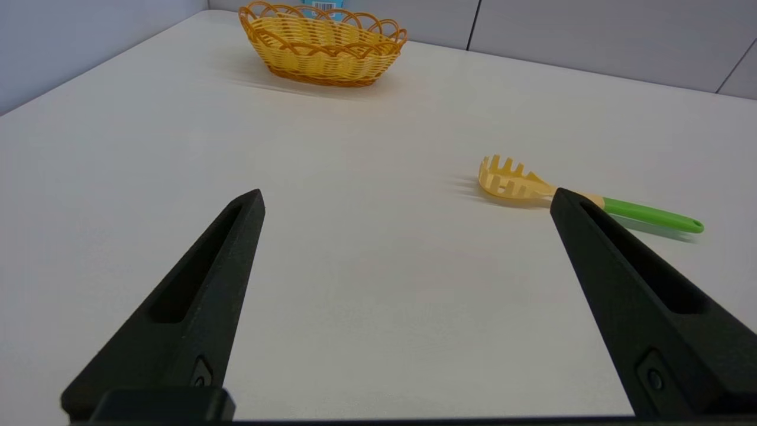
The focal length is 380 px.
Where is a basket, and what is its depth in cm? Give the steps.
Position in the image: (322, 51)
Endpoints: (247, 36), (398, 55)
Apparent size = √((398 − 247)² + (55 − 36)²) = 152 px
True size ≈ 15.8 cm
Distance from the camera = focal length × true size / apparent size = 380 × 15.8 / 152 = 39.5 cm
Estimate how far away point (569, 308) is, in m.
0.226
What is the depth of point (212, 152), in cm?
29.6
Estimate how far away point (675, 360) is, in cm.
7.0
